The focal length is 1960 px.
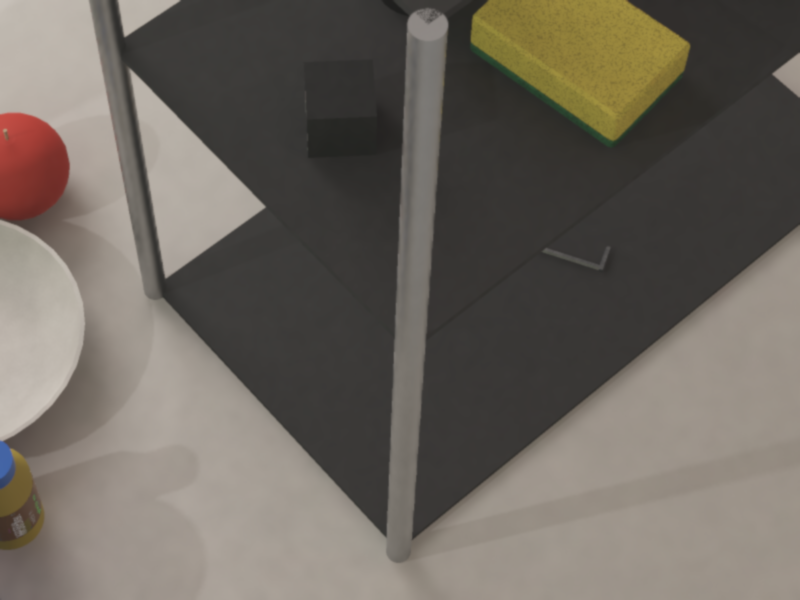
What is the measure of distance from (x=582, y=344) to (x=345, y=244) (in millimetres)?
329

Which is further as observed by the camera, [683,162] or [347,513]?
[683,162]

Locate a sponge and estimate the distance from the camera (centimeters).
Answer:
(583, 58), 106.2 centimeters

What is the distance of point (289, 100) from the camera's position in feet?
3.549

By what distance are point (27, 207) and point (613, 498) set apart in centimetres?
44.0

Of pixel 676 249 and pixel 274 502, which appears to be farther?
pixel 676 249

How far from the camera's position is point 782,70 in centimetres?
144.4

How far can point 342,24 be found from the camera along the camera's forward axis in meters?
1.108

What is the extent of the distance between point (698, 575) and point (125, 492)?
37.3 cm

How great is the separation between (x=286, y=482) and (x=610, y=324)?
0.247m

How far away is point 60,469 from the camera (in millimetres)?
1276

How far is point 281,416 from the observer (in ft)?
4.241

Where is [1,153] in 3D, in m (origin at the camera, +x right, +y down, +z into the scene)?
(-0.268, -0.098, 1.314)

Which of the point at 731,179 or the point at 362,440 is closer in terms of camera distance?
the point at 362,440

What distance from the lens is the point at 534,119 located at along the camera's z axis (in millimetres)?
1079

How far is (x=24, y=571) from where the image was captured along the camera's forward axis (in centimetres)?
124.2

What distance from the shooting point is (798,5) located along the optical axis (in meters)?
1.121

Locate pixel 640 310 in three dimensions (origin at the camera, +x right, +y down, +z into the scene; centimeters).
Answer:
(16.4, 0.7, 133.7)
